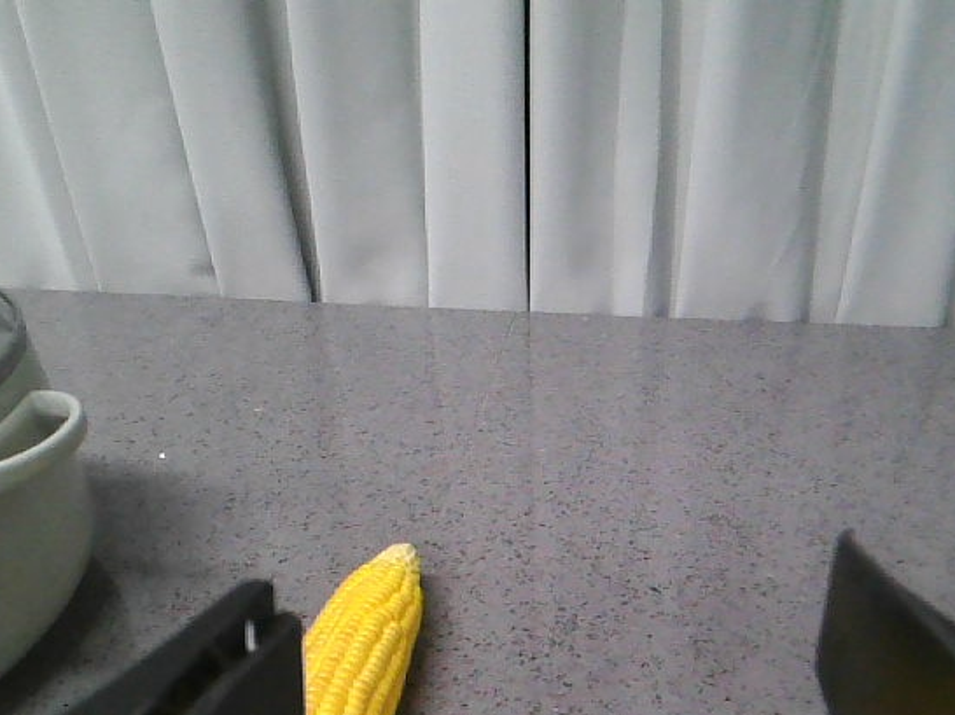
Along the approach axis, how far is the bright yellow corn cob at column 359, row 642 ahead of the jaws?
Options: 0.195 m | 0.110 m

0.195 m

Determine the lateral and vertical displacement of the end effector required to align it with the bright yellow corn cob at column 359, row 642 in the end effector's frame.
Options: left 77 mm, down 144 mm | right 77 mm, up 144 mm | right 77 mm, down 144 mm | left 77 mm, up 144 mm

left 77 mm, down 144 mm

